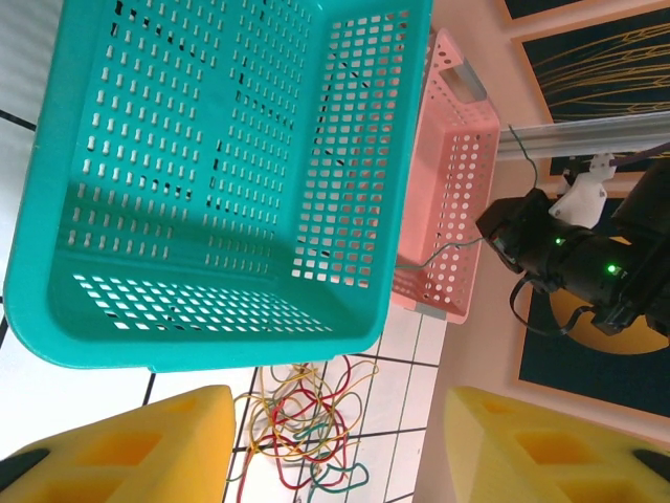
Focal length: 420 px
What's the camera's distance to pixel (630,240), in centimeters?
about 33.0 centimeters
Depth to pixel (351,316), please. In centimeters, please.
about 34.5 centimeters
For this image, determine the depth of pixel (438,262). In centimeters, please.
about 58.4 centimeters
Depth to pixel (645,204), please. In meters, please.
about 0.320 meters
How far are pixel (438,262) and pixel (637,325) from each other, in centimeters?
about 30.2 centimeters
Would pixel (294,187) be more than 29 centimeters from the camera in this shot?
yep
